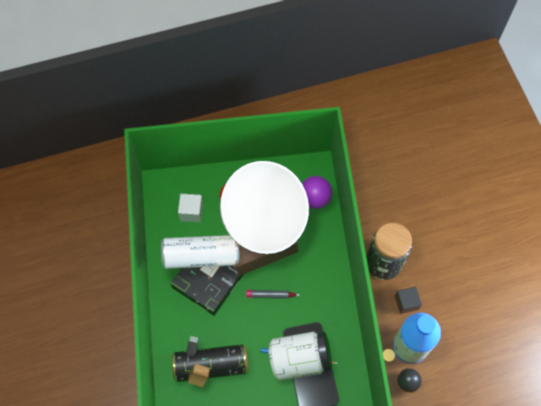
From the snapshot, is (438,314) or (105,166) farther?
(105,166)

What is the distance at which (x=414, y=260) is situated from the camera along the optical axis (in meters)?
1.50

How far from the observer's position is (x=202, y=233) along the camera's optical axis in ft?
5.00

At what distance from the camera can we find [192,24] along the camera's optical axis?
137.1cm

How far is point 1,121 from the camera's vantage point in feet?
4.70

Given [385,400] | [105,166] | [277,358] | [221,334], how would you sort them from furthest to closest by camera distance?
[105,166] → [221,334] → [277,358] → [385,400]

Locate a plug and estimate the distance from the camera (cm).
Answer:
(192, 346), 137.5 cm

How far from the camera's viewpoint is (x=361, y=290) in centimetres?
138.3

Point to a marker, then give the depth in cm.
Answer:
(270, 293), 145.9 cm

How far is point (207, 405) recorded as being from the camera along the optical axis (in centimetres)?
139.3

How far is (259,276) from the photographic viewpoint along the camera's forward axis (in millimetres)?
1489

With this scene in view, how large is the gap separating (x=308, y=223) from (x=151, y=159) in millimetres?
336

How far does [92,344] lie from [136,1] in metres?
1.46

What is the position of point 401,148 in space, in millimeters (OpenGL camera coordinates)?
(269, 112, -1599)

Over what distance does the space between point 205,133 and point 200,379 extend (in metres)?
0.45

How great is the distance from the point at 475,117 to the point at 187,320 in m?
0.73

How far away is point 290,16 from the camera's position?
1408 millimetres

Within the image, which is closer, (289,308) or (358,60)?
(289,308)

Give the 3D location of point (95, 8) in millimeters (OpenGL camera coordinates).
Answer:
(-574, 638, -2549)
